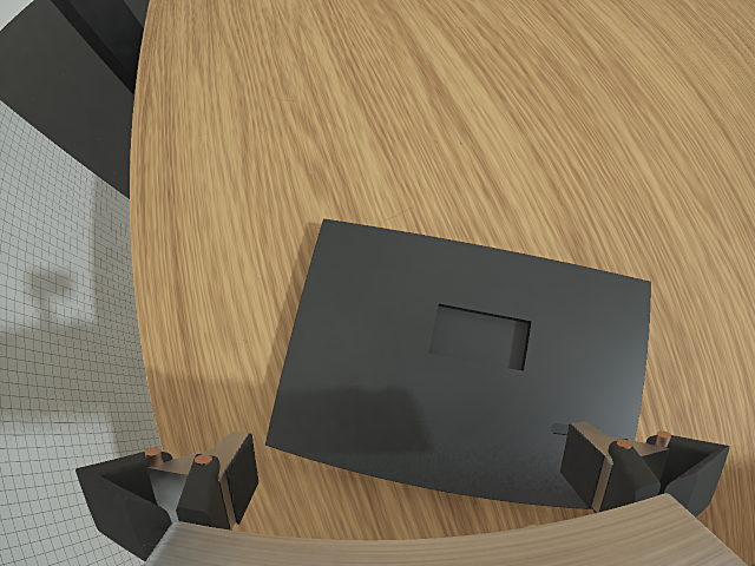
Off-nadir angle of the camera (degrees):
17°
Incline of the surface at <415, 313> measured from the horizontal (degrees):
0°
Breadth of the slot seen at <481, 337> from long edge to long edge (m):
0.02 m
